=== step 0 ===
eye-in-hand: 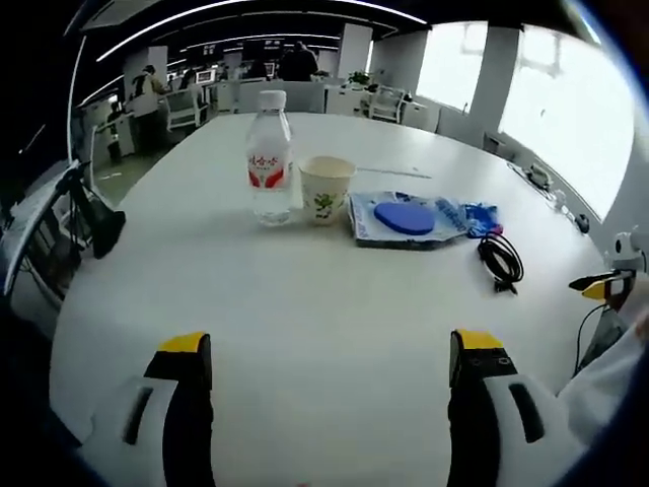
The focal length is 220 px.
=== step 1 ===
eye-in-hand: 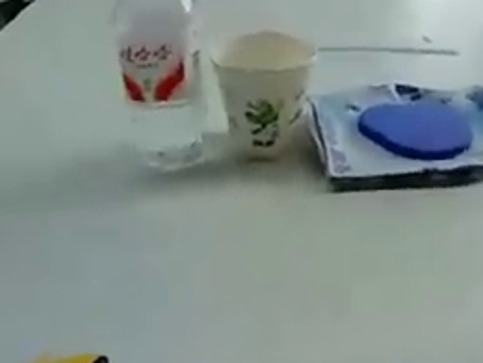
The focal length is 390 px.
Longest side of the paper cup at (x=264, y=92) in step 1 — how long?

about 0.096 metres

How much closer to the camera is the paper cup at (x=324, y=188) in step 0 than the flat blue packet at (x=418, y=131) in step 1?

0.069 metres

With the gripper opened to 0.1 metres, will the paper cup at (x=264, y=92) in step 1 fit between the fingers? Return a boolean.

true

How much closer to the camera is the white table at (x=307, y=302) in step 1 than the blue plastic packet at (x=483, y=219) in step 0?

0.150 metres

